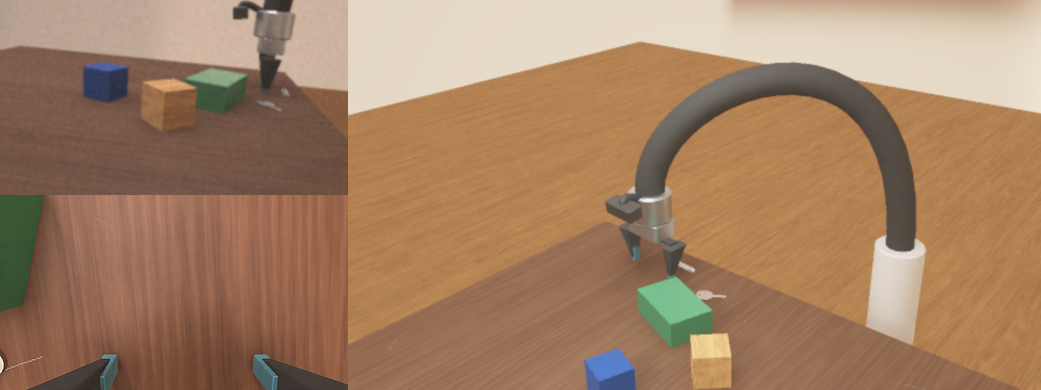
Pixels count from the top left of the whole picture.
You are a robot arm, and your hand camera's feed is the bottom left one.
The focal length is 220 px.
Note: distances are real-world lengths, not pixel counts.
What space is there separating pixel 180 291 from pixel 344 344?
11.3 centimetres

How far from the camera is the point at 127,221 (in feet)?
0.42

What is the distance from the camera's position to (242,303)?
136 millimetres

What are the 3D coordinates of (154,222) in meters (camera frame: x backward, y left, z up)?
(-0.128, 0.012, 0.042)

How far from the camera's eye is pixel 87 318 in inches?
5.34

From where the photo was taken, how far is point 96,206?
12.6cm

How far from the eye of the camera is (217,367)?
14.1 centimetres

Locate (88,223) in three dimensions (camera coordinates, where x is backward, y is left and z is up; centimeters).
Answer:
(-12.8, 5.1, 4.1)

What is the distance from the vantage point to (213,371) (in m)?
0.14

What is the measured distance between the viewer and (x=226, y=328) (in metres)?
0.14

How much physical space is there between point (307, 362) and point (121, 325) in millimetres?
124

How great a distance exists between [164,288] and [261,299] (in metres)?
0.06

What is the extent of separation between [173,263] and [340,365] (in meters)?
0.13

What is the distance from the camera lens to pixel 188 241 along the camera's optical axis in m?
0.13

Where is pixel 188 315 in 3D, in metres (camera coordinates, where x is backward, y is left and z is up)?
(-0.136, -0.009, -0.014)

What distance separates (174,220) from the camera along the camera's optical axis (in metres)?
0.13
